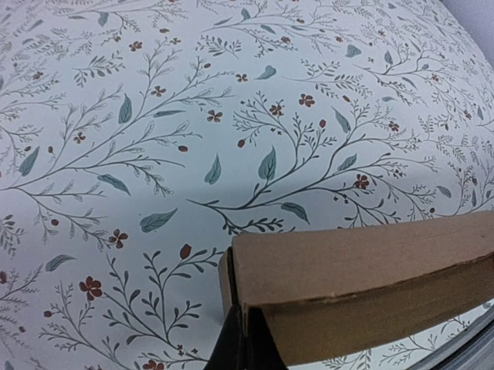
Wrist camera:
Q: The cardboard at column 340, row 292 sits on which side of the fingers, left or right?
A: Right.
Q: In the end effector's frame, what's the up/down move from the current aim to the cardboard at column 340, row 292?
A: Up by 2.8 centimetres.
